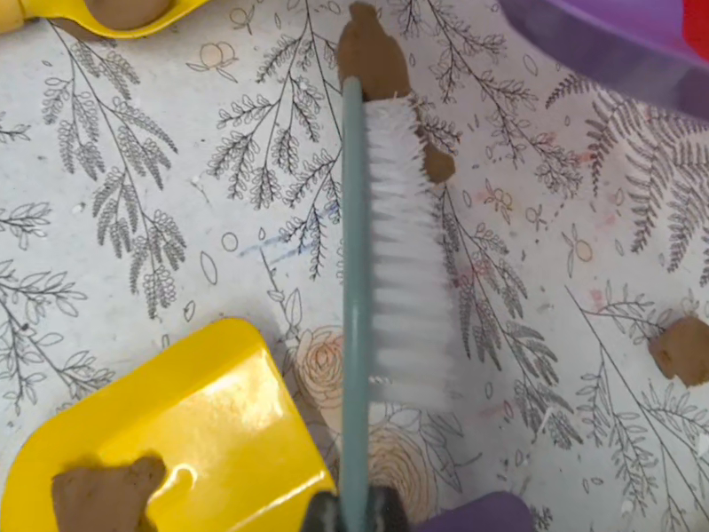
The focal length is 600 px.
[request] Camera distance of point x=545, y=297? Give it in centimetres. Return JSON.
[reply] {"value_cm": 25.2}
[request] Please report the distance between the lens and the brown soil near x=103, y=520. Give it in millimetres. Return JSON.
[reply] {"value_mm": 181}
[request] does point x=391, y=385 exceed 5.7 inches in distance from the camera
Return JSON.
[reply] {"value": false}
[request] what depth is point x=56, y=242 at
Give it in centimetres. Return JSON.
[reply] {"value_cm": 19.9}
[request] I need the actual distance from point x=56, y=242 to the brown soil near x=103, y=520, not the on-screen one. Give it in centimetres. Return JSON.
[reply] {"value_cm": 8.1}
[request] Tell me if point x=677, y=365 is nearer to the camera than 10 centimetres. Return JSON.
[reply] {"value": false}
